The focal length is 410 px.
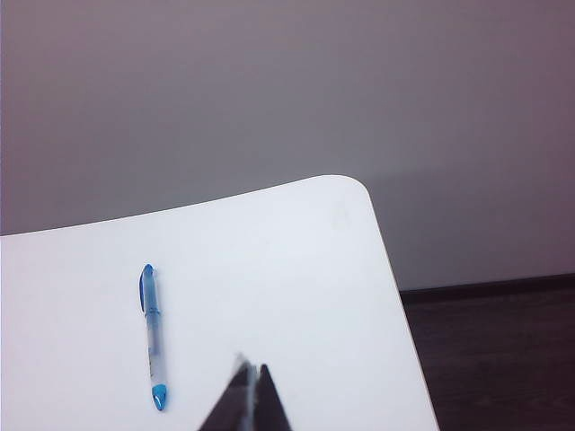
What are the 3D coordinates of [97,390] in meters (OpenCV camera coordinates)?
(-0.149, 0.134, 0.313)

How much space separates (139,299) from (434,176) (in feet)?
2.17

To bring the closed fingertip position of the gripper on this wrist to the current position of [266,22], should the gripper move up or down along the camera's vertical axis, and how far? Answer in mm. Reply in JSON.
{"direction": "up", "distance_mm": 344}

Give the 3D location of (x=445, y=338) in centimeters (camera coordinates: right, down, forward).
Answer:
(39.2, 31.8, 105.4)

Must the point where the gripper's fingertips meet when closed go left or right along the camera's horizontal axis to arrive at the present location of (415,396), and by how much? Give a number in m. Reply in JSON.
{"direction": "right", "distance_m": 0.090}

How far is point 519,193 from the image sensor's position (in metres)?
0.87

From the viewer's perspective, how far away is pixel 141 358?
0.33 meters

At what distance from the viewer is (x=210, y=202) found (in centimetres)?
48.5

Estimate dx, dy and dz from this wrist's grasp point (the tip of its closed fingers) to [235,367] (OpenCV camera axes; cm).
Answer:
(-3.4, 7.9, 21.5)

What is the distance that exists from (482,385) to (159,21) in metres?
1.00

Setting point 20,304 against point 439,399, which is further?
point 439,399

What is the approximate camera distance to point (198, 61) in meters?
0.70

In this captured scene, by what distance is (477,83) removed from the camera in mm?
720

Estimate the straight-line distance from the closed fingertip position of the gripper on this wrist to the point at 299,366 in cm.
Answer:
22.1

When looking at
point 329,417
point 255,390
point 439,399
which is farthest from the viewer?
point 439,399

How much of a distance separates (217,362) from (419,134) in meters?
0.62

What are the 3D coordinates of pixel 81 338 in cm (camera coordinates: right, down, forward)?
(-18.3, 10.8, 35.5)

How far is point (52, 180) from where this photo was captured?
33.84 inches

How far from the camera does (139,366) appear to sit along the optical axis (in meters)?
0.32

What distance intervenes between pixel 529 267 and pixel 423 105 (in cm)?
55.0

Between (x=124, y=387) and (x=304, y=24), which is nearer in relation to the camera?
(x=124, y=387)

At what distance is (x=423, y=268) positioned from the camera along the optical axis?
1.03 meters

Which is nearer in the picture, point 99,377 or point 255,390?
point 255,390

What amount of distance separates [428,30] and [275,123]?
0.990ft

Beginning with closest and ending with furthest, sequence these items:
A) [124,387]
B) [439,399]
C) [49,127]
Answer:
1. [124,387]
2. [49,127]
3. [439,399]

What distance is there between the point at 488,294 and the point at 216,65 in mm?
894

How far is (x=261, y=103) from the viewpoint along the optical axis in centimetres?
74.9
